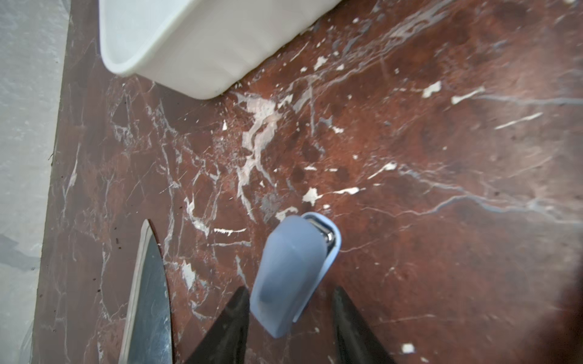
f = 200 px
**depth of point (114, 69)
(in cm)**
It's roughly 12.8 cm from the lens.

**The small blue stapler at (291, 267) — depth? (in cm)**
About 9.0 cm from the camera.

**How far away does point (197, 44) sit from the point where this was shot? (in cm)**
The camera is 11.7 cm from point (197, 44).

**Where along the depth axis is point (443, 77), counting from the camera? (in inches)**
It's roughly 4.0 in from the lens.

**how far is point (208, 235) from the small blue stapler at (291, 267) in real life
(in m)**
Roughly 0.100 m in a straight line.

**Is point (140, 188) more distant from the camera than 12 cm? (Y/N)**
Y

